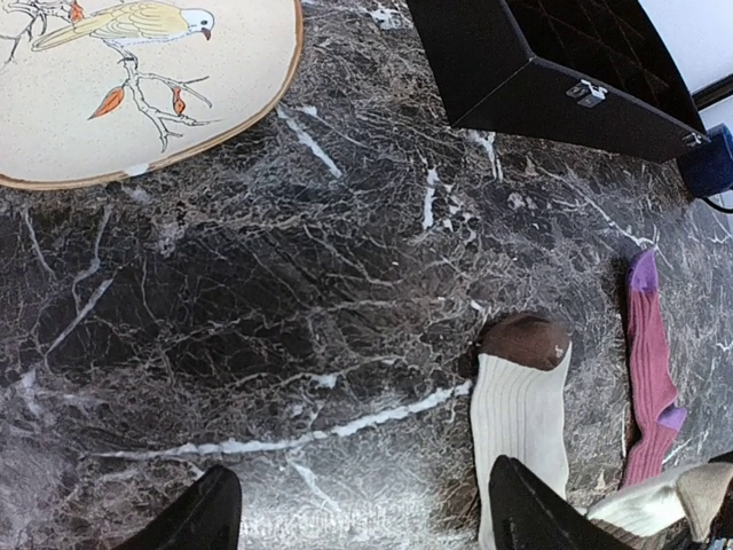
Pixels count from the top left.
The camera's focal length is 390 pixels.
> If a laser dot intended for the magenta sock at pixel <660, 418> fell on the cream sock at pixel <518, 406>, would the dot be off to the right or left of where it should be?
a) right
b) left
b
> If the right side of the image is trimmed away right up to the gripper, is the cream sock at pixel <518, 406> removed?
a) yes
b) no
a
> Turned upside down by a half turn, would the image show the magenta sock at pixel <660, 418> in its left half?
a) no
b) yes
b
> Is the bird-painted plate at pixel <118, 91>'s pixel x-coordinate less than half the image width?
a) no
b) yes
b
